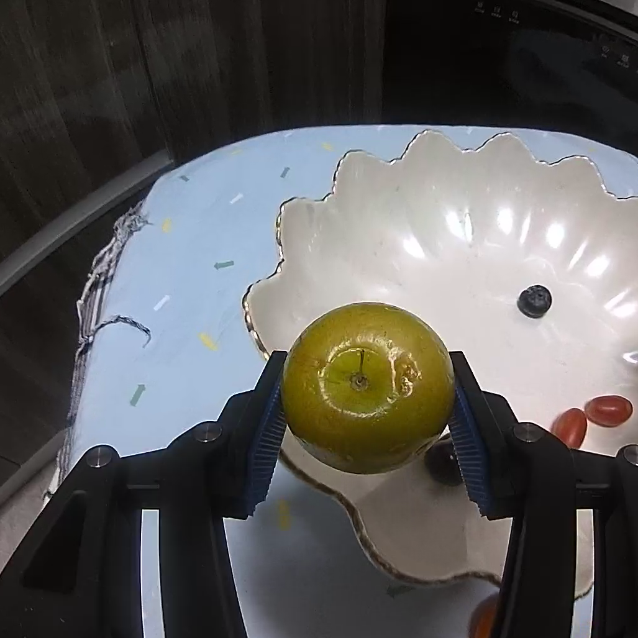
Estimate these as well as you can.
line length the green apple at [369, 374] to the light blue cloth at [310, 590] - 141 millimeters
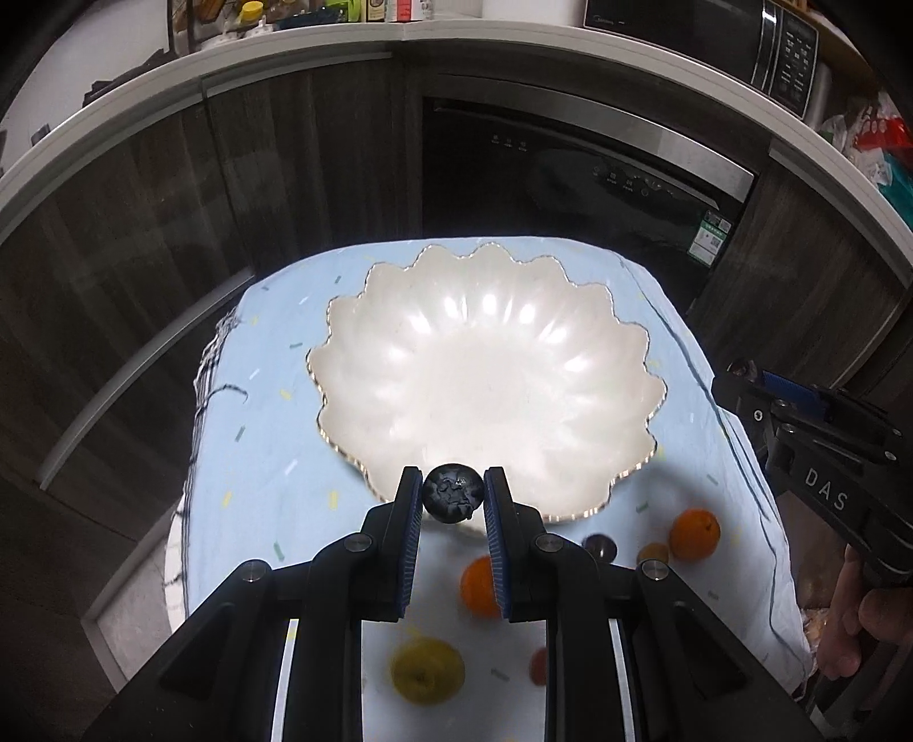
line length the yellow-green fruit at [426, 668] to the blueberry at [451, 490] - 130 millimeters
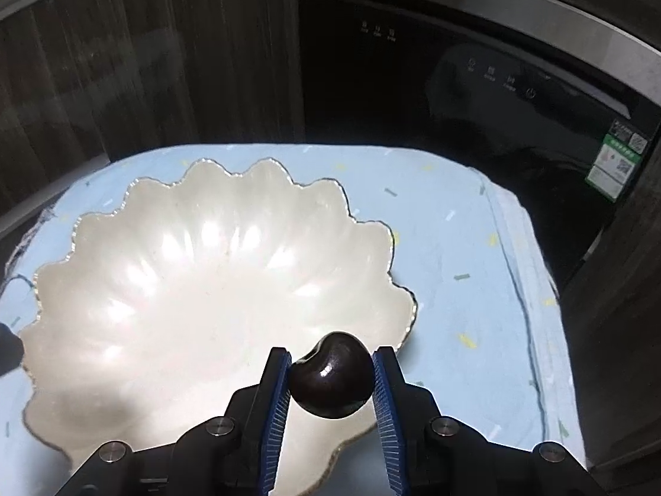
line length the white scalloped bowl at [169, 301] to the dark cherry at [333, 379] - 225 millimeters
